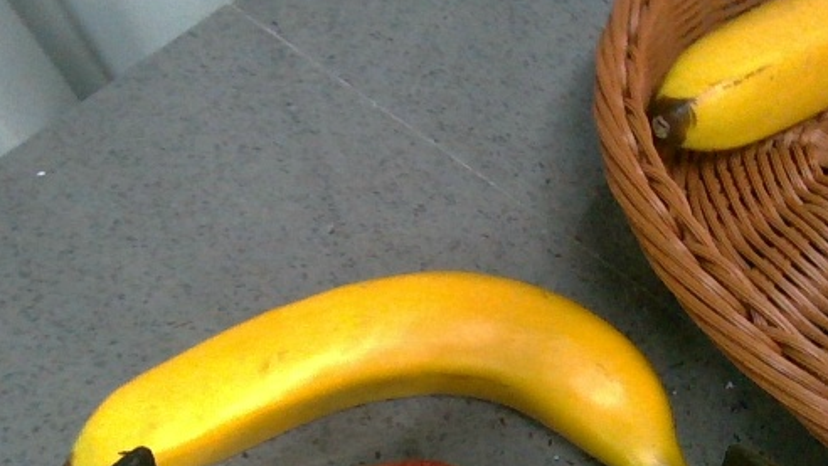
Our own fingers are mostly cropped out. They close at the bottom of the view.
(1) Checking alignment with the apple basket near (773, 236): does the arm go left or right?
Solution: Right, no doubt.
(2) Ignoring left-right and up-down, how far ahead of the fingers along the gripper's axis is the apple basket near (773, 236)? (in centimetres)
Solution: Something like 13.0cm.
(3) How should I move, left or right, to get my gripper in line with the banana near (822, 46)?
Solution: Hmm, right.
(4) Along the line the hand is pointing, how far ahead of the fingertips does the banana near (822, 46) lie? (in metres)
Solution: Something like 0.148m.
